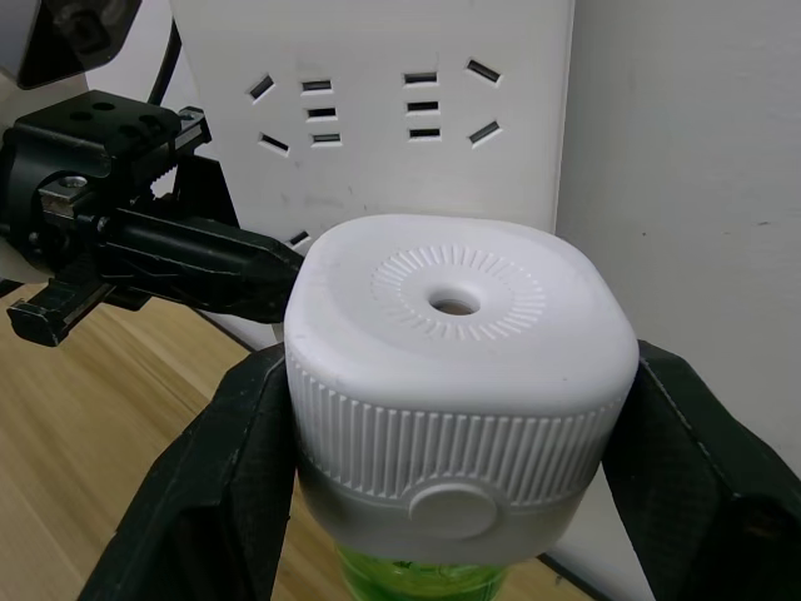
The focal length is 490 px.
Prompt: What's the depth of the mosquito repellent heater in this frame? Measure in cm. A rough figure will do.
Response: 7 centimetres

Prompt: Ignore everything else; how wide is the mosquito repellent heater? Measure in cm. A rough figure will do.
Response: 5 centimetres

